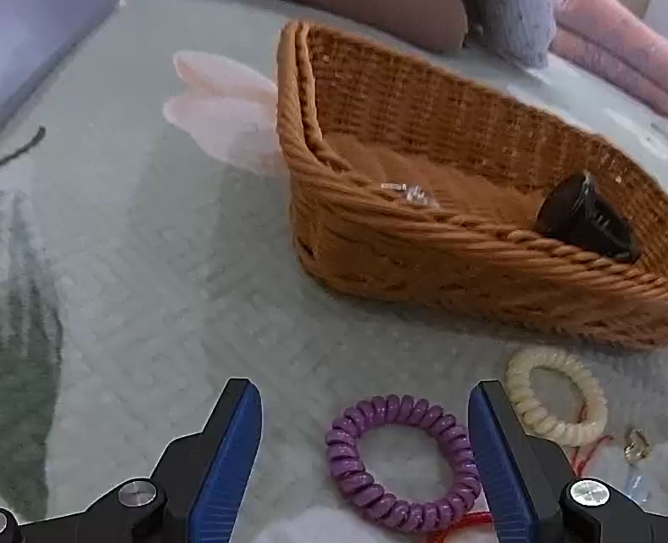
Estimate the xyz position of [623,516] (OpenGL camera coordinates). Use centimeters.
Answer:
(4.6, -4.0, -6.8)

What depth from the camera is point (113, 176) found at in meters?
0.23

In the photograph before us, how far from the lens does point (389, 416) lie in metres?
0.18

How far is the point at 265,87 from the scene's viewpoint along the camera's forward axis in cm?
35.3

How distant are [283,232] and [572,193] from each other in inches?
6.24

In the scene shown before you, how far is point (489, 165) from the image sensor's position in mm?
341

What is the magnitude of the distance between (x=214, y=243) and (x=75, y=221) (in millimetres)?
61

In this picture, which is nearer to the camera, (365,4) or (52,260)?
(52,260)

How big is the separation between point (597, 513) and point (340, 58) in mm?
285

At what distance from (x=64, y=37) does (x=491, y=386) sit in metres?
0.32

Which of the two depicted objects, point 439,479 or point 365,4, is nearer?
point 439,479

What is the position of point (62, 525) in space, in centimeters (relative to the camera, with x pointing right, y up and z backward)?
(-4.7, -4.4, -7.4)

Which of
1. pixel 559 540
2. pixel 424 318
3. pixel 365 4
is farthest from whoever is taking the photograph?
pixel 365 4

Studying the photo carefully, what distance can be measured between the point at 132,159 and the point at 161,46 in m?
0.16

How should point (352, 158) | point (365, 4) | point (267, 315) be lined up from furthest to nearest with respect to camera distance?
1. point (365, 4)
2. point (352, 158)
3. point (267, 315)

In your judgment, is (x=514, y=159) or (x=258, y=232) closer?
(x=258, y=232)

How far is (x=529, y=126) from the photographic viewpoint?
0.34 meters

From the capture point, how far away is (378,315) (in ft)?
0.72

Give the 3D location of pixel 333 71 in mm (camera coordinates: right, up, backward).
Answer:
(-1, 120, -299)

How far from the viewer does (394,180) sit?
0.947 feet

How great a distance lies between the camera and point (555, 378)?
0.750ft

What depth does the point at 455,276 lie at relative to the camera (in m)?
0.20

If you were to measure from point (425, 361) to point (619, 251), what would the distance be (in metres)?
0.13
